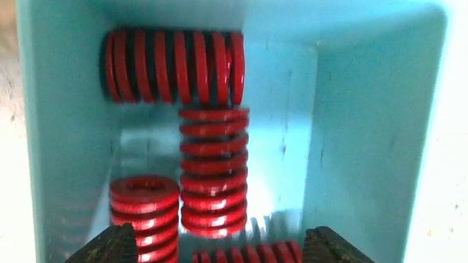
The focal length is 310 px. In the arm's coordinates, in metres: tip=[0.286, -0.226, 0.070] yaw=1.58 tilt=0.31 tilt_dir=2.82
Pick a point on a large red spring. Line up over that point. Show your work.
Large red spring: at (144, 200)
Going straight down, the gripper lands at: (215, 205)
Error right in the picture ≈ -0.028 m
Error up in the picture ≈ 0.002 m
Picture right, in the arm's axes = (cos(yaw), sin(yaw)) = (cos(1.58), sin(1.58)) = (-0.009, 1.000)
Picture up, in the arm's axes = (-sin(yaw), cos(yaw)) = (-1.000, -0.009)
Move = error right * picture right + error up * picture up = -0.028 * (-0.009, 1.000) + 0.002 * (-1.000, -0.009) = (-0.002, -0.028) m
Target = tip + move = (0.286, -0.226) + (-0.002, -0.028) = (0.284, -0.254) m
Distance to move = sqrt((-0.002)^2 + (-0.028)^2) = 0.028 m
Lined up already (within 0.02 m)? 0.028 >= 0.02, so no
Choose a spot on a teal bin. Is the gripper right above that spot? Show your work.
Teal bin: at (343, 56)
Going straight down, the gripper lands at: (215, 205)
Error right in the picture ≈ 0.053 m
Error up in the picture ≈ 0.059 m
Picture right, in the arm's axes = (cos(yaw), sin(yaw)) = (cos(1.58), sin(1.58)) = (-0.009, 1.000)
Picture up, in the arm's axes = (-sin(yaw), cos(yaw)) = (-1.000, -0.009)
Move = error right * picture right + error up * picture up = 0.053 * (-0.009, 1.000) + 0.059 * (-1.000, -0.009) = (-0.059, 0.052) m
Target = tip + move = (0.286, -0.226) + (-0.059, 0.052) = (0.227, -0.174) m
Distance to move = sqrt((-0.059)^2 + 0.052^2) = 0.079 m
Lined up (within 0.02 m)? 0.079 >= 0.02, so no
